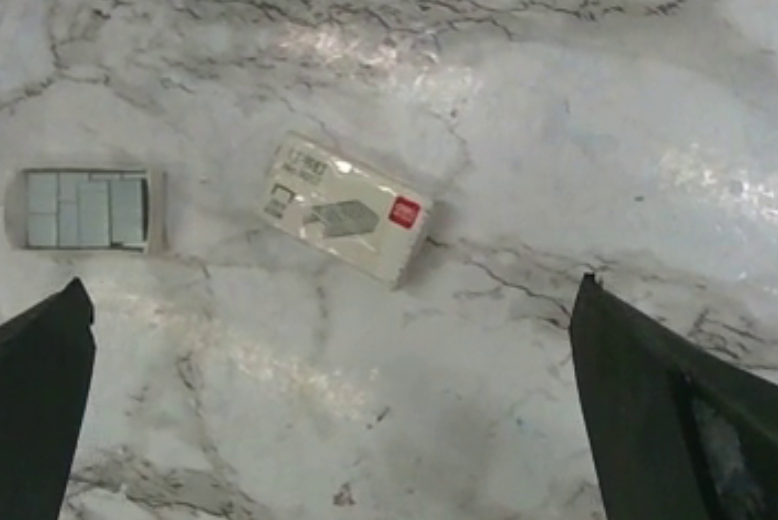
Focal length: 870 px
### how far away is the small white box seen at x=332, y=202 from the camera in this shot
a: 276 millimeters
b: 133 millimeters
a

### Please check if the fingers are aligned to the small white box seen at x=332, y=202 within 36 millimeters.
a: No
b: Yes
a

